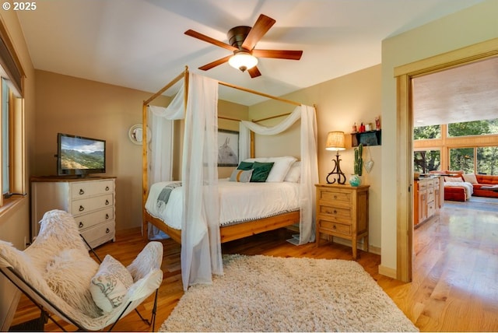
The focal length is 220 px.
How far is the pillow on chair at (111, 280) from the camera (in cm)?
114.1
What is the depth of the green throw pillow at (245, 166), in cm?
392.8
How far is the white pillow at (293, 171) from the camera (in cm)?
351.4
